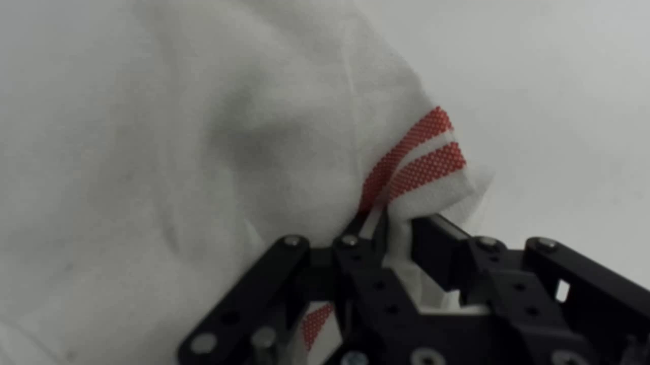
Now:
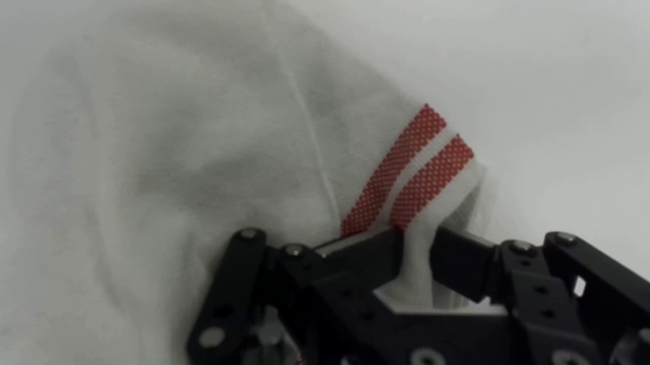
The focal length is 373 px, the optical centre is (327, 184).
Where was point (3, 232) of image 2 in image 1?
[37, 274]
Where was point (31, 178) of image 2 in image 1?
[62, 219]
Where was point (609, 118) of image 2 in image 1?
[580, 133]
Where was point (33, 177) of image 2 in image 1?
[64, 218]
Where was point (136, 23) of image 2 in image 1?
[160, 65]
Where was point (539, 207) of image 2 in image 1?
[523, 214]
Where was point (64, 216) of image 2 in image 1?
[96, 254]
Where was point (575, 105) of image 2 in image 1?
[551, 122]
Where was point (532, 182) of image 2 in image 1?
[517, 192]
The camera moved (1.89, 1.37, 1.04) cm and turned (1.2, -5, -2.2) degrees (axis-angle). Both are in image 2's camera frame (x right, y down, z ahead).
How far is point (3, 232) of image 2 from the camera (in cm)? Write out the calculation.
In image 1: (37, 274)
Lens distortion: small
With the camera's turn undone = (37, 274) rotated by (-1.2, 5, 2.2) degrees = (82, 267)
Shift in x = 82 - 3 = 79 px
Pixels from centre = 82 - 327 = -245 px
Depth = (focal length * move right - pixels from centre * move ahead) / shift = (373 * 1.89 - (-245) * 1.04) / 79 = (704.97 - (-254.8)) / 79 = 959.77 / 79 = 12.1 cm
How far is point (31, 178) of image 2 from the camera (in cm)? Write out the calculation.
In image 1: (62, 219)
Lens distortion: small
With the camera's turn undone = (62, 219) rotated by (-1.2, 5, 2.2) degrees = (107, 216)
Shift in x = 107 - 31 = 76 px
Pixels from centre = 107 - 327 = -220 px
Depth = (focal length * move right - pixels from centre * move ahead) / shift = (373 * 1.89 - (-220) * 1.04) / 76 = (704.97 - (-228.8)) / 76 = 933.77 / 76 = 12.3 cm
